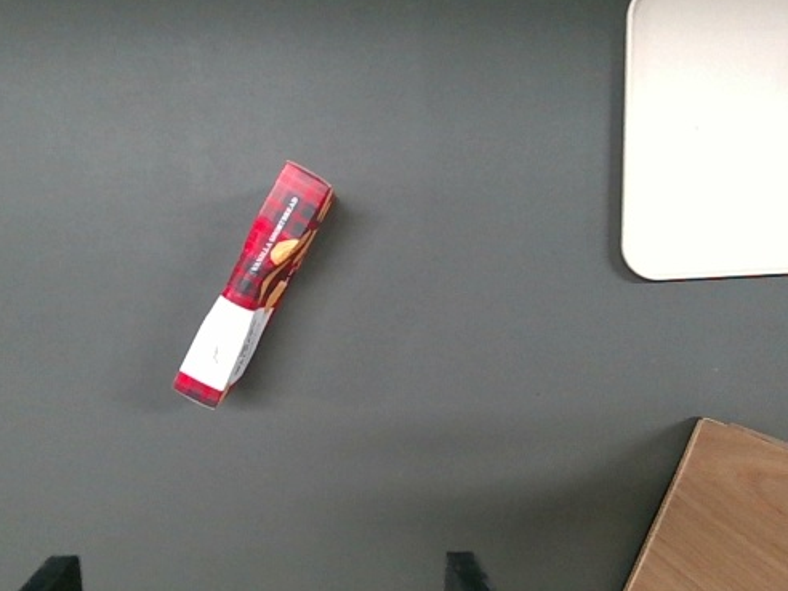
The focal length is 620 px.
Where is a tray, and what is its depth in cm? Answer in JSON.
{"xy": [724, 125], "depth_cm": 56.1}
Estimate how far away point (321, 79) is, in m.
0.571
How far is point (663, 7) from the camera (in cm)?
54.8
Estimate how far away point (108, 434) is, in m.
0.627
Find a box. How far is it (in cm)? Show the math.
Position in the image: (257, 284)
Opposite edges: (197, 400), (312, 173)
Size in pixels = sqrt((312 - 197)^2 + (400 - 173)^2) = 254 px
True size: about 22.0 cm
Depth = focal length * true size / size in pixels = 620 * 22.0 / 254 = 53.7 cm
